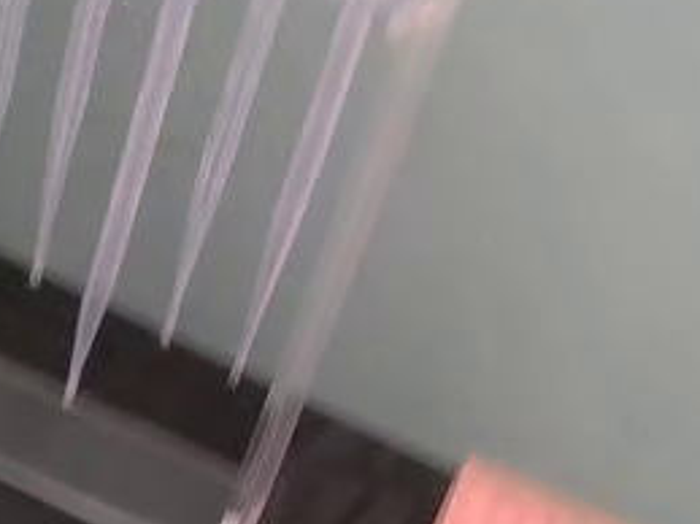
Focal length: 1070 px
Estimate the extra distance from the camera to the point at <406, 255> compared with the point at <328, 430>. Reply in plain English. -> It's 330 mm deeper.
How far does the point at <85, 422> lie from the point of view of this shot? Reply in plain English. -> Close to 371 mm.
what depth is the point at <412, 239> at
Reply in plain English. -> It's 729 mm away.
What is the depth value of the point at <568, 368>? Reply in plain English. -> It's roughly 739 mm from the lens.
